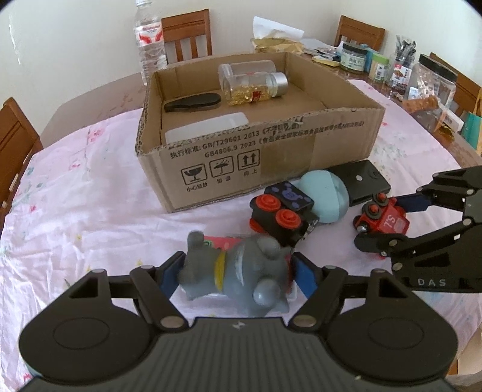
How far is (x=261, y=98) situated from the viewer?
304 mm

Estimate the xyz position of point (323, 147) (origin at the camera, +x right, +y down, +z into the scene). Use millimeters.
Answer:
(83, -54, 204)

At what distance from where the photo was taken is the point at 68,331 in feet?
0.141

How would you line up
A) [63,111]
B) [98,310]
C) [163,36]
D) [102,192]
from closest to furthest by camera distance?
[98,310] → [102,192] → [63,111] → [163,36]

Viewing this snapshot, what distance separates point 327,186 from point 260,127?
0.277ft

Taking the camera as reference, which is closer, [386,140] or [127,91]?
[386,140]

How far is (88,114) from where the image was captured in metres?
0.384

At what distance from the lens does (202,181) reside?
0.628 feet

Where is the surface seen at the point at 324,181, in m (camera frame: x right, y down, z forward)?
(0.082, -0.021, 0.202)

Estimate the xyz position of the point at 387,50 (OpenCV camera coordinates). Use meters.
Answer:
(0.854, -0.875, 0.853)

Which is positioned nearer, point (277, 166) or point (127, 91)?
point (277, 166)

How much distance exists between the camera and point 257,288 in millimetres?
113

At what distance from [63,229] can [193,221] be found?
0.518ft

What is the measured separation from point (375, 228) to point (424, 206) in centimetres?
5.8

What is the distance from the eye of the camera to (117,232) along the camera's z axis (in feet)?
0.640

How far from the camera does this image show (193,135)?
199 millimetres

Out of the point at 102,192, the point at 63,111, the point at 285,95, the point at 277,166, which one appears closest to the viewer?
the point at 277,166

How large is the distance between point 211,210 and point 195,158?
60 millimetres

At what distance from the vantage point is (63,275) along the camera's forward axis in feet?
0.534

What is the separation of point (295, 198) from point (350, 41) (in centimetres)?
150.6

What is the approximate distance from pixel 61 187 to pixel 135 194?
13.3 centimetres

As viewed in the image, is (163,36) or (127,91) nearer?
(127,91)

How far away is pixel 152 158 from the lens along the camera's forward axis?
0.157 meters
